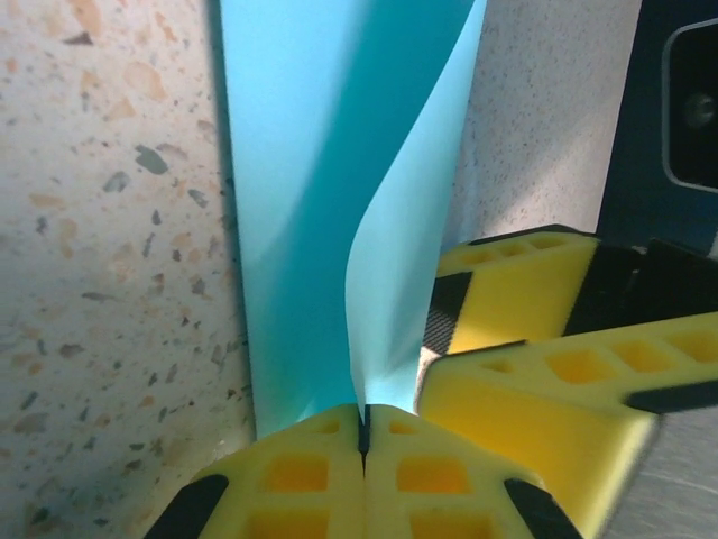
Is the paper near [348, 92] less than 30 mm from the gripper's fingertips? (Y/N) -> N
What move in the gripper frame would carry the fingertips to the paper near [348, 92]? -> 4 mm to the left, 65 mm up, 24 mm forward
